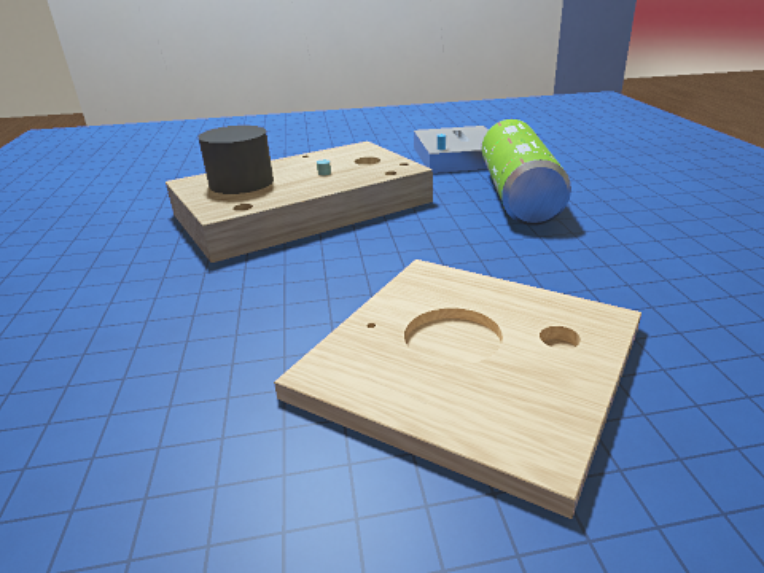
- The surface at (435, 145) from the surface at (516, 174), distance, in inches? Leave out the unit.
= 7
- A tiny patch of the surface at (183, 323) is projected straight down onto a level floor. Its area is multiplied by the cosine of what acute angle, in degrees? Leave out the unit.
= 0
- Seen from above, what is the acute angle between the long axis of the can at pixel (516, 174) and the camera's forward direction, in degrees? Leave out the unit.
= 3
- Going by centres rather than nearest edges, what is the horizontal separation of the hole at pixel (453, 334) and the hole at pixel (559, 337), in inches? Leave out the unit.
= 2
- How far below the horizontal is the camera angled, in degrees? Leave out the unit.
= 30
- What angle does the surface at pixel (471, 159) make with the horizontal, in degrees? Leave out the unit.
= 89
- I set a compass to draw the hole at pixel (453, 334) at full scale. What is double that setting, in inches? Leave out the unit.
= 2
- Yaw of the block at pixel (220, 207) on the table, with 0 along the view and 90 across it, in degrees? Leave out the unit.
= 60
